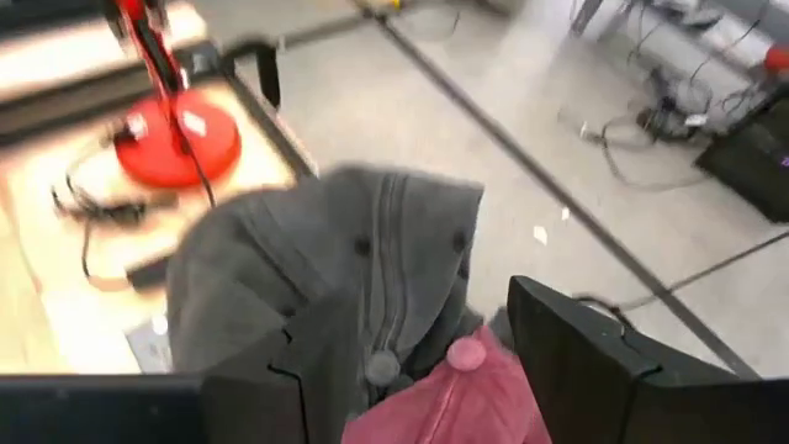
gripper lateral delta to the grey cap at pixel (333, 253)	left: 4.3 centimeters
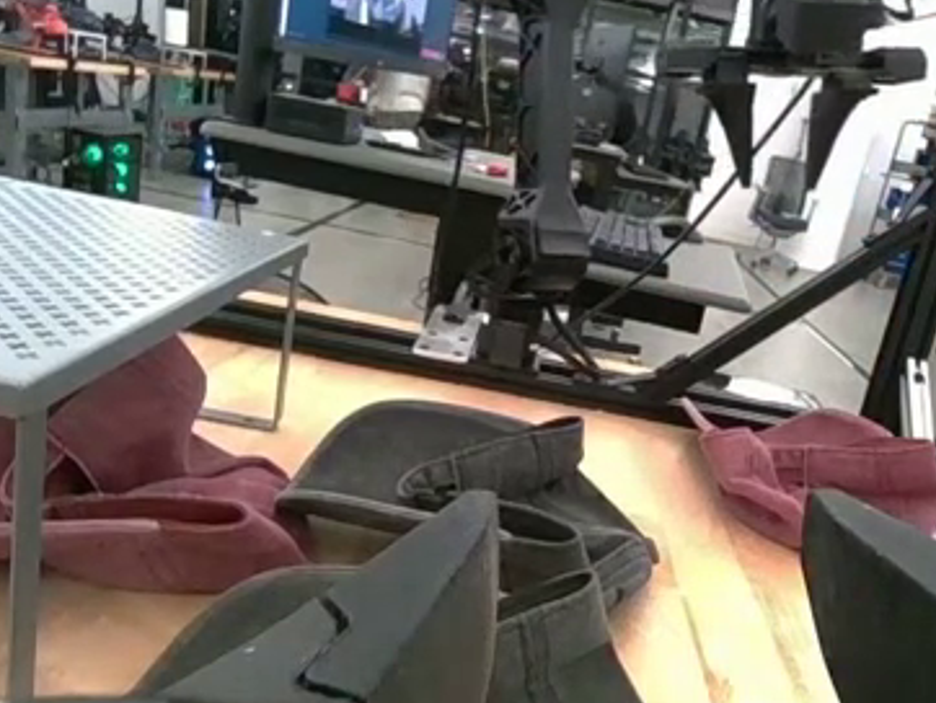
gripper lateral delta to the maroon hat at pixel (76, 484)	left: 26.3 centimeters
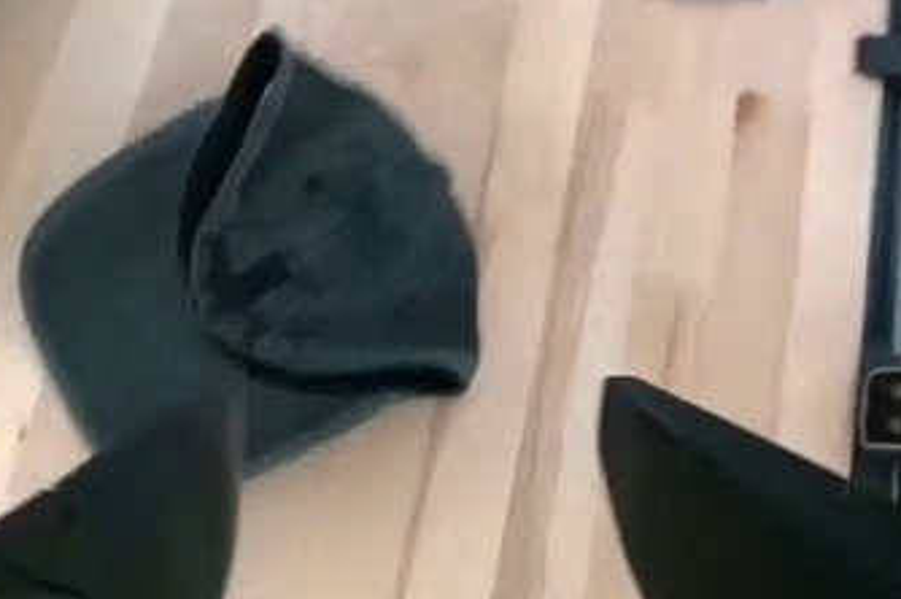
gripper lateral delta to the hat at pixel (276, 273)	left: 4.1 centimeters
